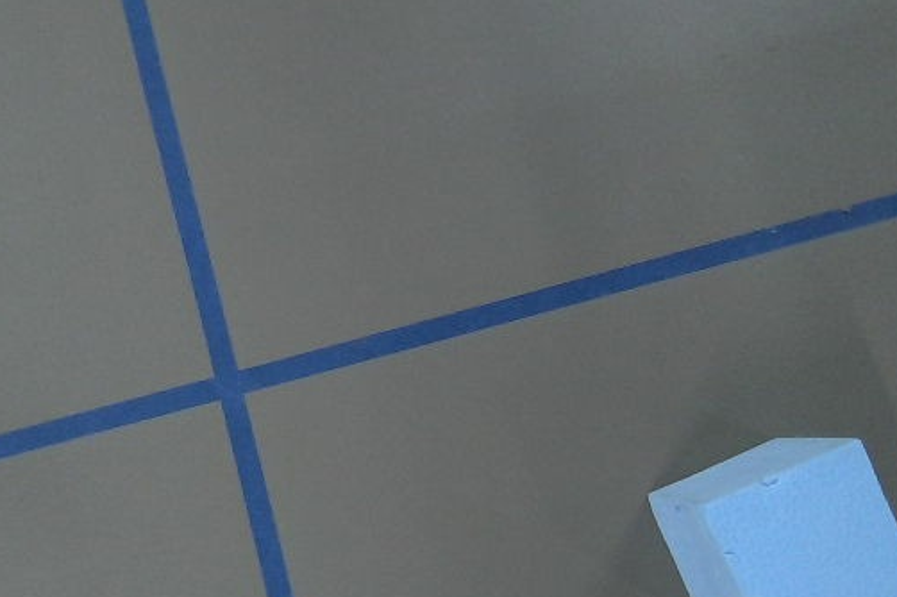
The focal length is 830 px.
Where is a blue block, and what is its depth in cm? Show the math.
Position in the image: (796, 563)
Endpoints: (690, 593), (888, 506)
Apparent span = sqrt((888 - 690)^2 + (593 - 506)^2) = 216 px
Actual span ≈ 7.9 cm
Distance from the camera = focal length * actual span / apparent span = 830 * 7.9 / 216 = 30.4 cm
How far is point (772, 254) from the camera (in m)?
0.35
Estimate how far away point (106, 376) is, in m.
0.34
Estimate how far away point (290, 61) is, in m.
0.35
